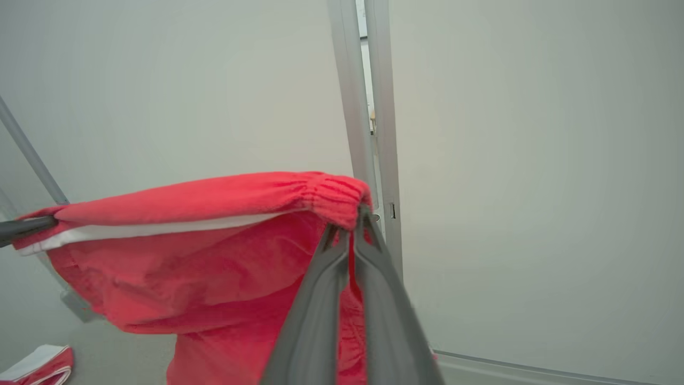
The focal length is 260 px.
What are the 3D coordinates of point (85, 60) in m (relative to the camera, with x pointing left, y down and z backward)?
(0.489, -0.253, -0.480)

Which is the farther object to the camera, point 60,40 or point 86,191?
point 86,191

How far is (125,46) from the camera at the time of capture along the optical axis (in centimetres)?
43.6

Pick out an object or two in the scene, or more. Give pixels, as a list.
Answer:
- garment [214, 256]

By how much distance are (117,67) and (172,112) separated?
0.131 m

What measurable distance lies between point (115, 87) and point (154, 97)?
9.8 centimetres

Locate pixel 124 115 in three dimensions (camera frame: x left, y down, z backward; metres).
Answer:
(0.432, -0.153, -0.513)

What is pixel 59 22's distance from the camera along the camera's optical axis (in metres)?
0.457

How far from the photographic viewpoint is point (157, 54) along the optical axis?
423mm

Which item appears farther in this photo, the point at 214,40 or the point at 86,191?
the point at 86,191

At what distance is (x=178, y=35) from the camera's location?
1.300ft

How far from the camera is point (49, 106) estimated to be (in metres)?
0.584

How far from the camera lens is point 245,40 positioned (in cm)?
37.1

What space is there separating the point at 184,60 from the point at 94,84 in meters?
0.253

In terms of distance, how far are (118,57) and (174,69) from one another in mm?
129

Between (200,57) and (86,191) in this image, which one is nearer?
(200,57)

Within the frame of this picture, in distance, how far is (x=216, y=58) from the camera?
1.295 ft

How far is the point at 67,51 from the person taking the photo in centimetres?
48.5
